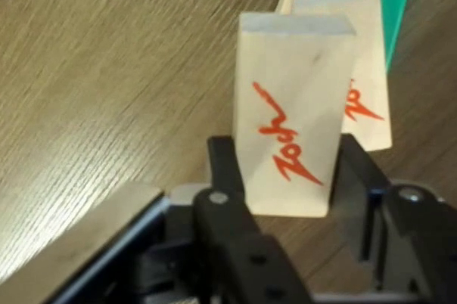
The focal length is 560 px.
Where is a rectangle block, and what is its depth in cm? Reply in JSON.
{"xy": [296, 85], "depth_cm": 15.1}
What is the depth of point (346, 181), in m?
0.15
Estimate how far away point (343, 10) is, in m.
0.18
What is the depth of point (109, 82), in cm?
32.0
